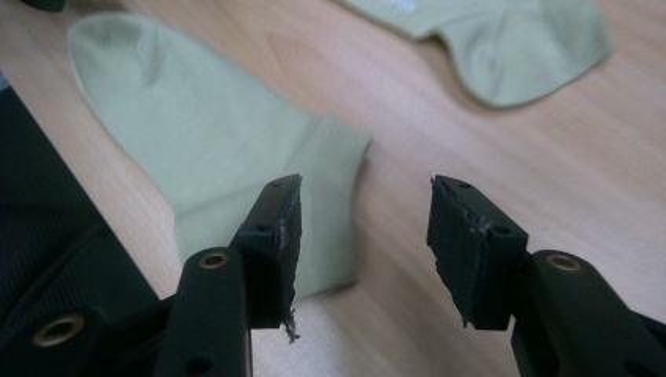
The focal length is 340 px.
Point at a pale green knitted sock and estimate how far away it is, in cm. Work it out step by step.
Location: (209, 131)
Endpoints: (176, 218), (253, 79)
Apparent size = sqrt((253 - 176)^2 + (218 - 79)^2) = 159 px
Real size ≈ 7.9 cm
Distance = focal length * real size / apparent size = 340 * 7.9 / 159 = 16.9 cm
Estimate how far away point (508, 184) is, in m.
0.146
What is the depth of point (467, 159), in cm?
15.1
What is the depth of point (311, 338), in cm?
13.7
